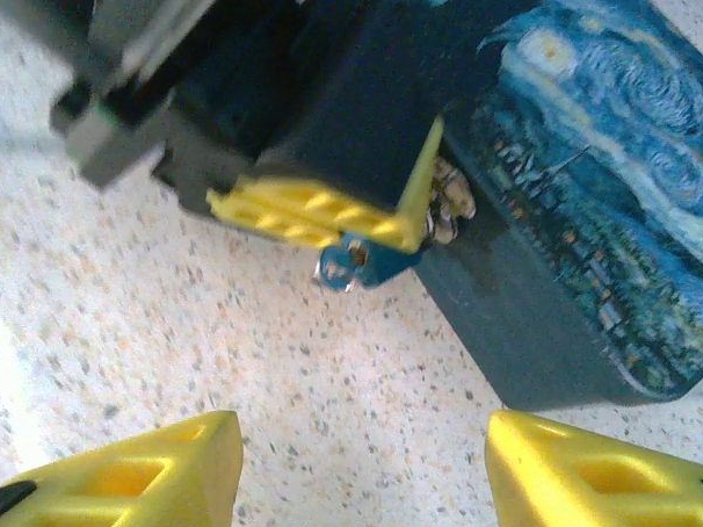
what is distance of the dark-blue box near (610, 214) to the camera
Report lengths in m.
0.141 m
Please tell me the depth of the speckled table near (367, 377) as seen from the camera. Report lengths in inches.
7.2 in
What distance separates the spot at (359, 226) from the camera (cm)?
12.6 cm
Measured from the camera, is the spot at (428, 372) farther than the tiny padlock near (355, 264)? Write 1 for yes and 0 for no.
1
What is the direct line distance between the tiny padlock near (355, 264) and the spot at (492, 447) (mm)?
64 mm
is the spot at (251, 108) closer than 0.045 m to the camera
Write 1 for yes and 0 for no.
0
